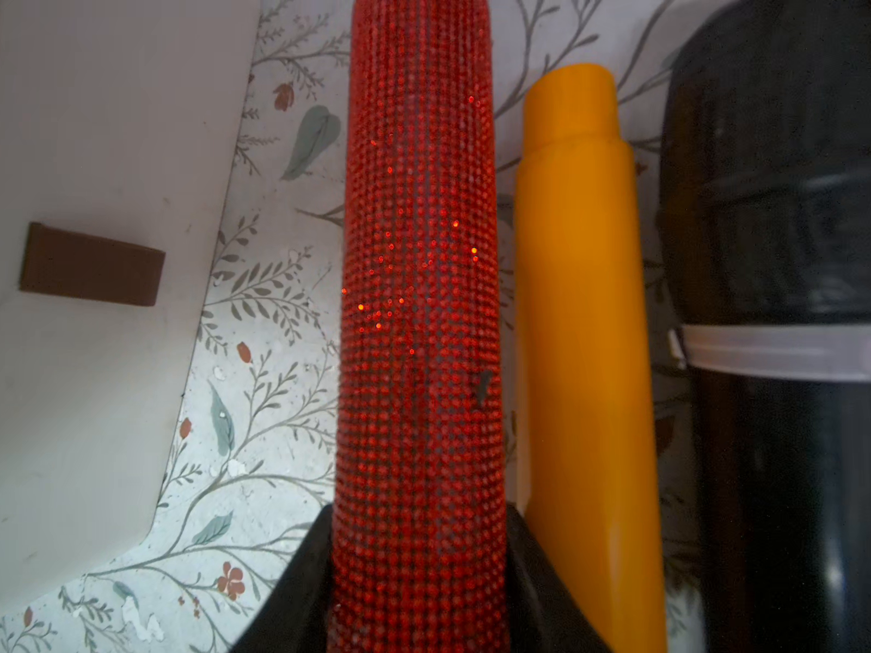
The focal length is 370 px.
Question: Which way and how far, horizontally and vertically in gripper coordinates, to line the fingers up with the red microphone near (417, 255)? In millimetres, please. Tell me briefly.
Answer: You'd move 1 mm left and 65 mm up.

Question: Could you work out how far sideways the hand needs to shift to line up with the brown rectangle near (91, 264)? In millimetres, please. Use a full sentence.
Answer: The left/right gap between the gripper fingers and the brown rectangle near (91, 264) measures 114 mm left.

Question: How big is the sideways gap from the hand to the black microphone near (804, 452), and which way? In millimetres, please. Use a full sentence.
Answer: The horizontal offset in the image from the tool tip to the black microphone near (804, 452) is 72 mm right.

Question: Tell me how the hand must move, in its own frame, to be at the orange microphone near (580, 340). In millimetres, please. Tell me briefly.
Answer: Move 38 mm right, 45 mm up and 14 mm forward.

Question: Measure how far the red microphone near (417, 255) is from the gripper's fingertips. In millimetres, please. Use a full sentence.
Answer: The red microphone near (417, 255) is located 66 mm from the end effector's fingertips.

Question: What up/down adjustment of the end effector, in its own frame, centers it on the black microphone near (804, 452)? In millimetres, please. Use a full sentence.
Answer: Seen from the wrist camera, the black microphone near (804, 452) sits off the gripper axis vertically, at 36 mm up.

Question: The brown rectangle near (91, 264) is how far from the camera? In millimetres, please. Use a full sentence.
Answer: From the viewpoint of this photo, the brown rectangle near (91, 264) is 126 mm away.

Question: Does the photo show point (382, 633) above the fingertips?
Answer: No.

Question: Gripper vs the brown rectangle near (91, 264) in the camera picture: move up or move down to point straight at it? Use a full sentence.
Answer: To be aimed dead at the brown rectangle near (91, 264), I should move in my camera view up.

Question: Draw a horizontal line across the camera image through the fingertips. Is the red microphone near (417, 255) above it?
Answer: Yes.

